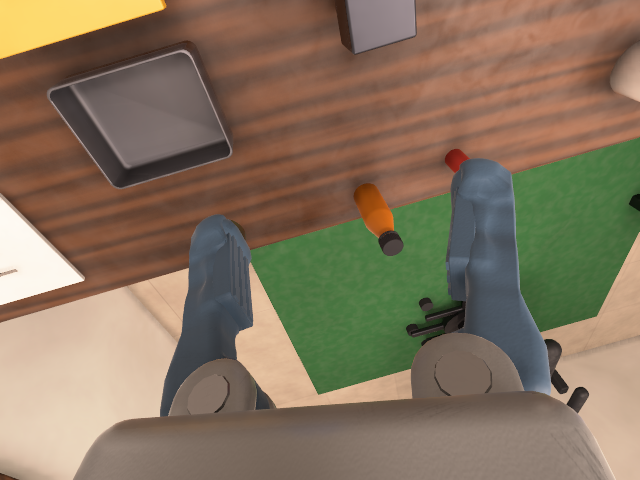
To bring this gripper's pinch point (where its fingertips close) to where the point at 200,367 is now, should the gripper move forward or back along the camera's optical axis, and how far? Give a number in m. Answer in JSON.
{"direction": "back", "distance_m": 0.044}

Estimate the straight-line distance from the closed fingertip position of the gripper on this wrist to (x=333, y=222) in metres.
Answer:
0.445

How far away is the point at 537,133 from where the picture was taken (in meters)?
0.525

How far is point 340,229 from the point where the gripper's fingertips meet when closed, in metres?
1.405

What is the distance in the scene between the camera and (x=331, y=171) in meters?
0.507

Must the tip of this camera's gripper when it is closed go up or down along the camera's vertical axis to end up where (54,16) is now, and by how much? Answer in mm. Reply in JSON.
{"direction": "up", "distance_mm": 166}

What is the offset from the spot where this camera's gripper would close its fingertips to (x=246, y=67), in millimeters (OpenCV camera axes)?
(-92, -190, 280)

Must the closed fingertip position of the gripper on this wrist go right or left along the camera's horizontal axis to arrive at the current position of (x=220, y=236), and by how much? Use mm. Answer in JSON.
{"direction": "left", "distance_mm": 40}

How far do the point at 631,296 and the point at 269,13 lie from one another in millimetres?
2967

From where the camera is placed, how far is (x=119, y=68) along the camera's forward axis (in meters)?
0.339

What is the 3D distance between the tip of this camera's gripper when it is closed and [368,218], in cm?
36.0

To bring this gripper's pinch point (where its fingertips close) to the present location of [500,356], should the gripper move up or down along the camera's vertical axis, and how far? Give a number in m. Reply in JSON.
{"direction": "down", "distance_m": 0.030}

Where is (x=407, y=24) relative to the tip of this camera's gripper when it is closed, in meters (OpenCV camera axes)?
(0.069, -0.178, 0.180)

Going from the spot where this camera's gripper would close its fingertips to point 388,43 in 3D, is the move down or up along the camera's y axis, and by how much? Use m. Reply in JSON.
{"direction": "up", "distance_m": 0.165}

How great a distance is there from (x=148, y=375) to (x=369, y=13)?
5.394 ft

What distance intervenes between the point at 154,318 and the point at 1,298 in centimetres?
122.1

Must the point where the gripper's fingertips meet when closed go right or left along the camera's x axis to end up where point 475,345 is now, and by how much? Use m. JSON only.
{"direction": "right", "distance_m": 0.021}

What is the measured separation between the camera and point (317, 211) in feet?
1.795

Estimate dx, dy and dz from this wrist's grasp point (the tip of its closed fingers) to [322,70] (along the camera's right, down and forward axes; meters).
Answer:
(-0.004, -0.194, 0.296)

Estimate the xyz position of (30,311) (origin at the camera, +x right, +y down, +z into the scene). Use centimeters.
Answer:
(-47.8, 11.8, 57.6)
